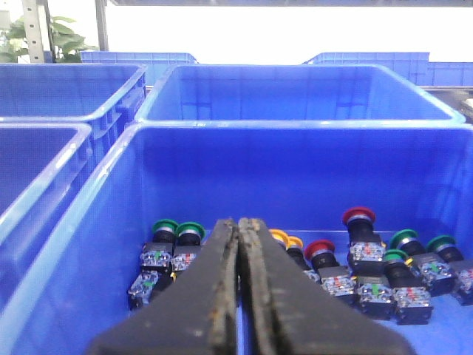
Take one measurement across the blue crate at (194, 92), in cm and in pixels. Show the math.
True size ≈ 43.5 cm
Edge pixels: (150, 93), (427, 93)
Size in the image = 427 − 150 = 277 px
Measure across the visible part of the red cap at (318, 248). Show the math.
True size ≈ 3.8 cm
Edge pixels: (304, 253), (333, 243)
Size in the image = √((333 − 304)² + (253 − 243)²) = 31 px
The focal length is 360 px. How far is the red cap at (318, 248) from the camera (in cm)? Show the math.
Depth = focal length × true size / size in the image = 360 × 3.8 / 31 = 44.1 cm
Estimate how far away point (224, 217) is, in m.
0.500
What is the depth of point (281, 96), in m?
0.748
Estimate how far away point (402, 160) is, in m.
0.464
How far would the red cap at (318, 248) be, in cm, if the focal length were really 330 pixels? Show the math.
Depth = focal length × true size / size in the image = 330 × 3.8 / 31 = 40.5 cm
